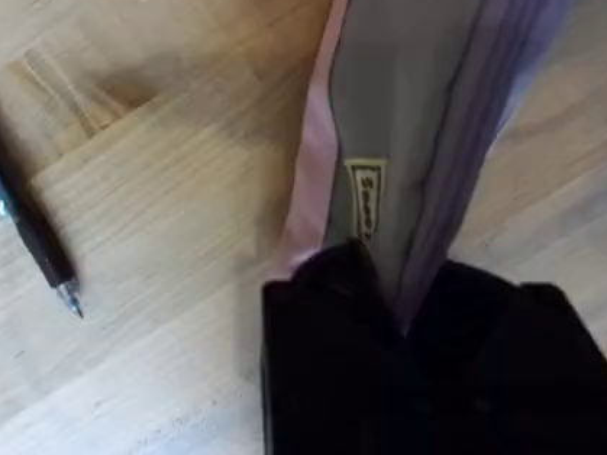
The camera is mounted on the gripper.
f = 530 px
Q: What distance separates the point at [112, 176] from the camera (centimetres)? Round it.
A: 24 centimetres
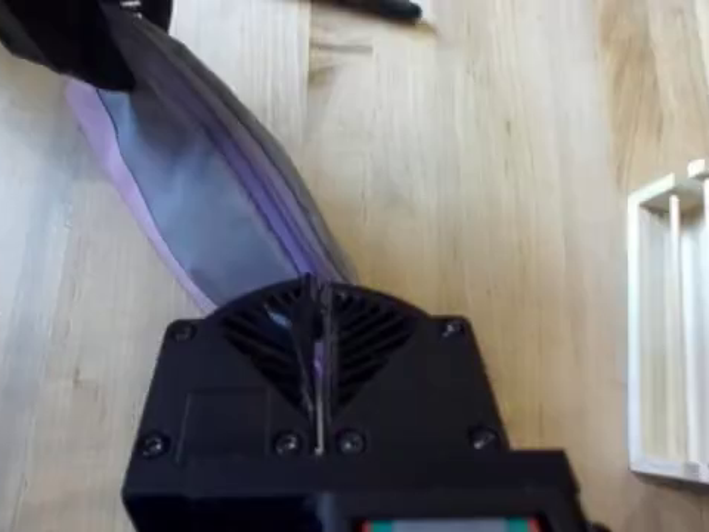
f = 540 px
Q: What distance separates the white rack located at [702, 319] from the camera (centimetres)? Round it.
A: 36 centimetres
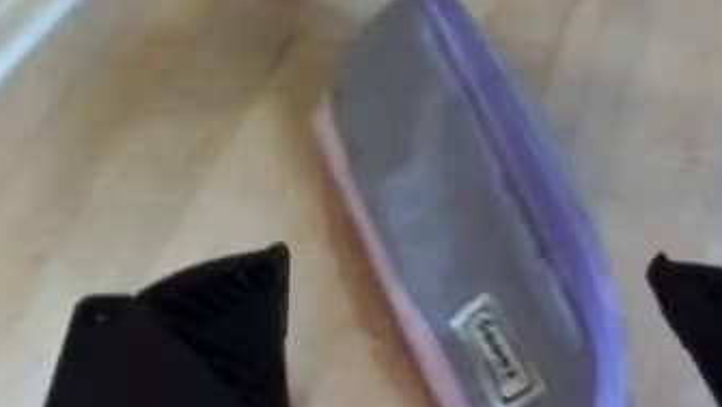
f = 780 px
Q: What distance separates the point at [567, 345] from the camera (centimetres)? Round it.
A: 27 centimetres
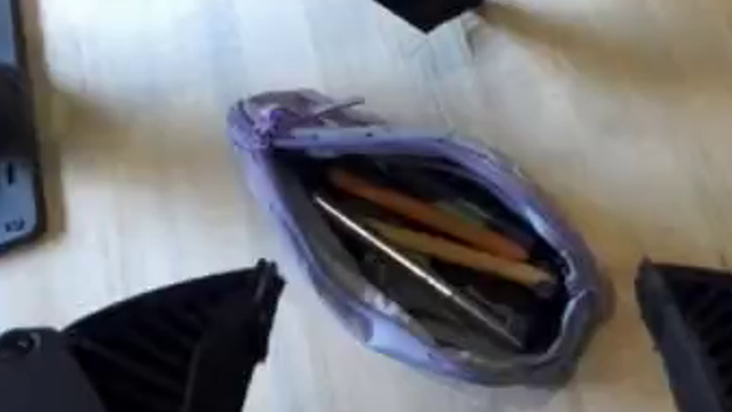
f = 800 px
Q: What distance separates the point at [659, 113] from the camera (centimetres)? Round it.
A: 43 centimetres
